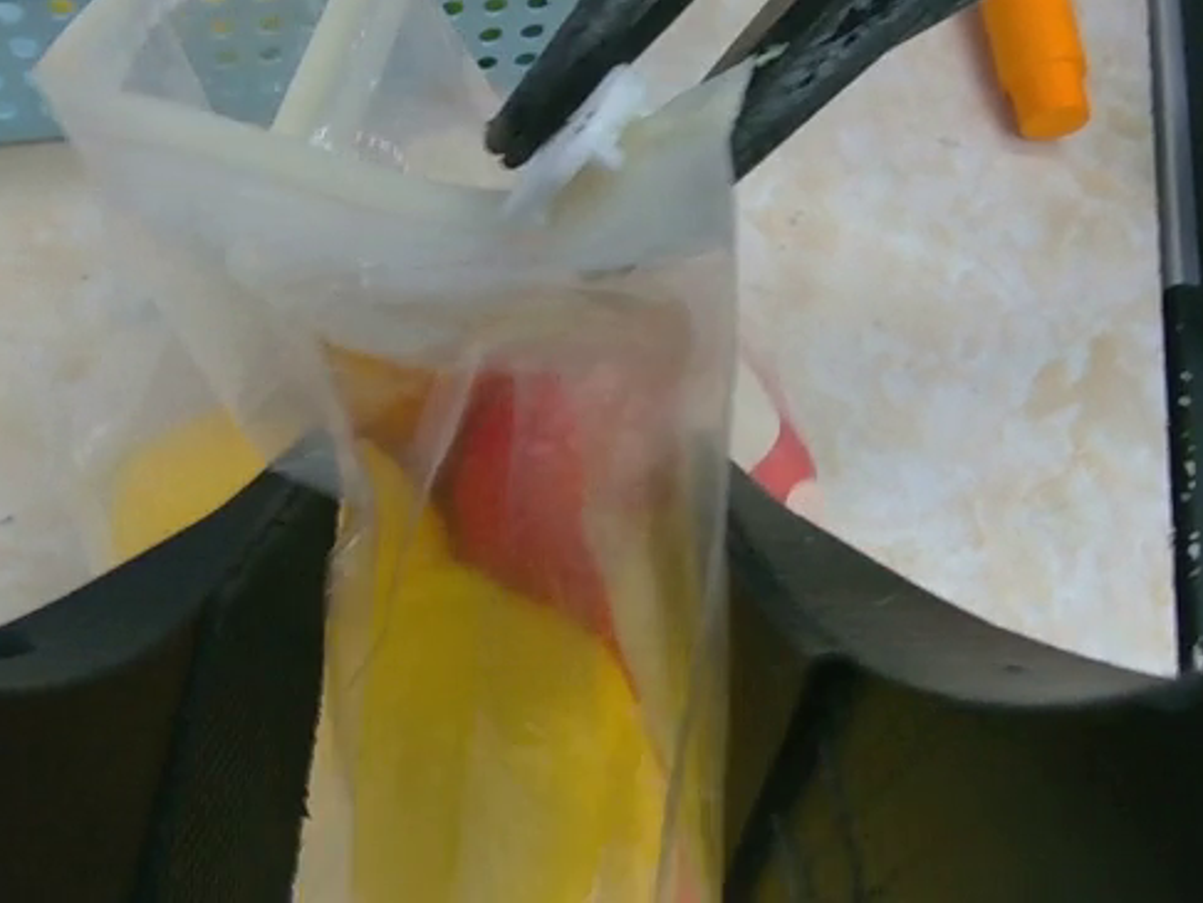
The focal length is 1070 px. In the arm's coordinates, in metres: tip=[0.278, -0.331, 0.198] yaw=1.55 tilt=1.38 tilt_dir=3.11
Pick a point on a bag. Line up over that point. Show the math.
Bag: at (449, 345)
Where the gripper would land: (500, 448)
Offset right in the picture ≈ -0.008 m
Offset up in the picture ≈ -0.008 m, ignoring height (the point only appears above the landing spot because of the viewpoint)
Picture right, in the arm's axes = (cos(yaw), sin(yaw)) = (cos(1.55), sin(1.55)) = (0.021, 1.000)
Picture up, in the arm's axes = (-sin(yaw), cos(yaw)) = (-1.000, 0.021)
Move = offset right × picture right + offset up × picture up = -0.008 × (0.021, 1.000) + (-0.008) × (-1.000, 0.021) = (0.008, -0.008) m
Target = tip + move = (0.278, -0.331) + (0.008, -0.008) = (0.286, -0.339) m
Distance to move = √(0.008² + (-0.008)²) = 0.011 m
Lined up already (within 0.02 m)? 0.011 < 0.02, so yes
